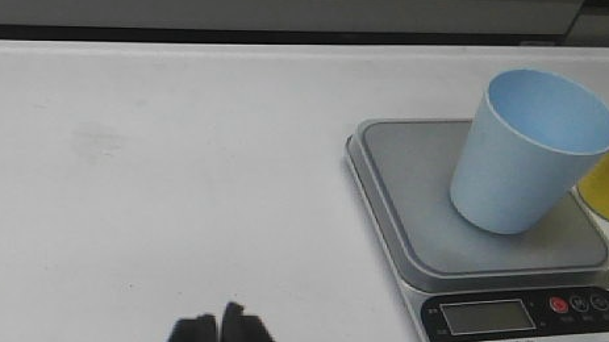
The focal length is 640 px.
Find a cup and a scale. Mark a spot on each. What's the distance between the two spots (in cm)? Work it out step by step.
Cup: pixel (559, 133), depth ~ 40.2 cm
Scale: pixel (533, 297), depth ~ 40.3 cm
Difference in the image plane ~ 10.3 cm
Depth difference = 40.3 - 40.2 = 0.1 cm
Straight-line distance = sqrt(difference in the image plane**2 + depth difference**2) = sqrt(10.3**2 + 0.1**2) = 10.3 cm
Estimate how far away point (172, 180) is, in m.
0.469
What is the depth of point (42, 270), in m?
0.403
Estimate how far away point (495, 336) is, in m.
0.381
